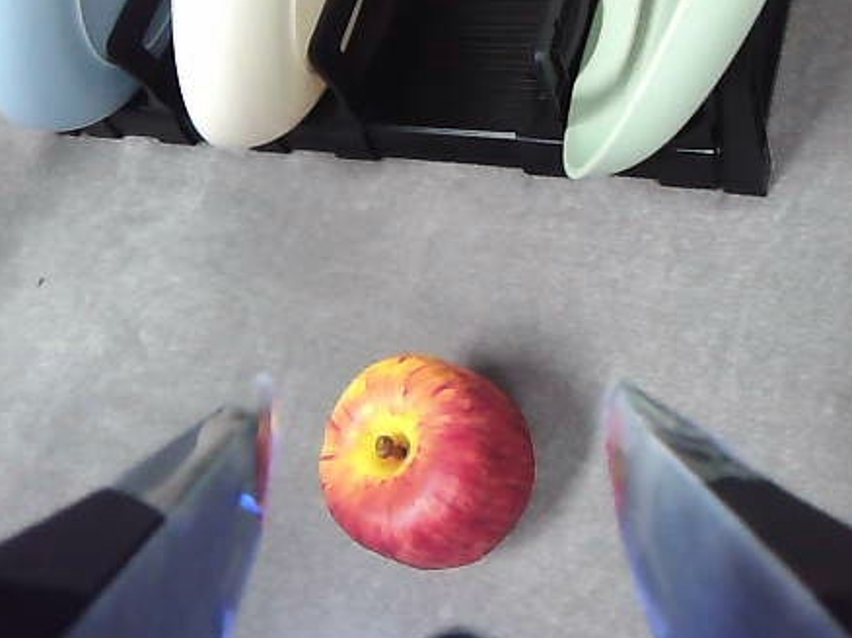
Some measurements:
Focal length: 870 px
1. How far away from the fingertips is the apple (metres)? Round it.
I'd put it at 0.15 metres.
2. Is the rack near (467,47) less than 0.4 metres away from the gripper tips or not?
yes
